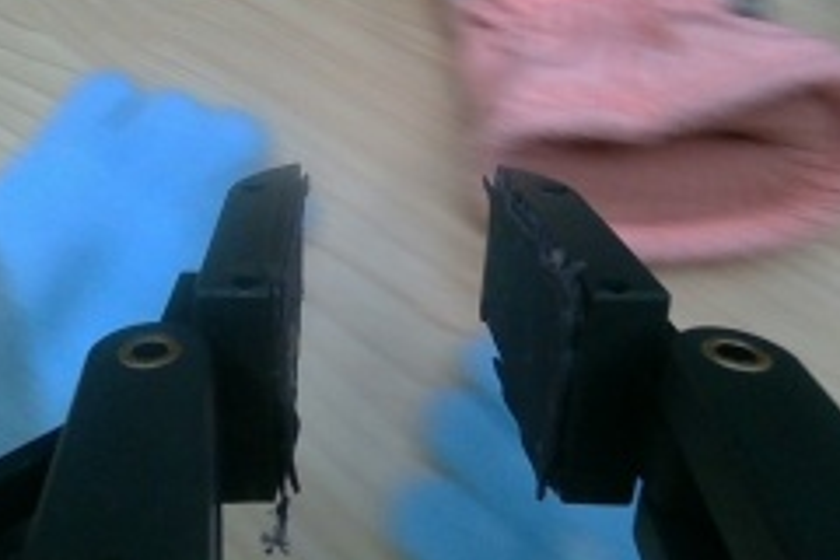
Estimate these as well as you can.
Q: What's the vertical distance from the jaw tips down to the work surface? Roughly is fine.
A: 71 mm.
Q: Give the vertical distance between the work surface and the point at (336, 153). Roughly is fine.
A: 0 mm.
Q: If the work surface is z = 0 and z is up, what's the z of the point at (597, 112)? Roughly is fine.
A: 46 mm.
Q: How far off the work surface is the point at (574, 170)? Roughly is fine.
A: 27 mm.
